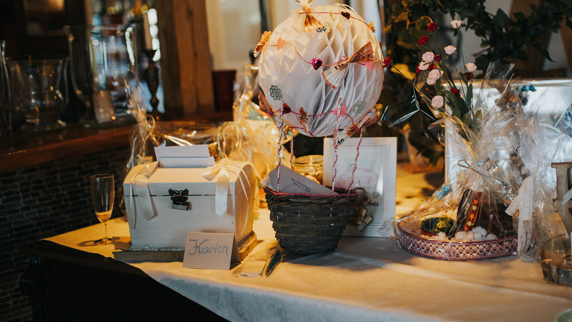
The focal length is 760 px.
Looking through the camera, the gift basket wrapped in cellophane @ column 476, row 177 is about 1.6m away.
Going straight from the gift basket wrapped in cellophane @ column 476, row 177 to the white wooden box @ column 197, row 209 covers 0.6m.
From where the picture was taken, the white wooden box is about 1.7m away.
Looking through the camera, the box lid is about 1.6m away.
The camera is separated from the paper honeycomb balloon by 1.6m.
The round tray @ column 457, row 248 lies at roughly 1.6m from the camera.
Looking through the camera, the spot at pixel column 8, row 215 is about 2.0m away.
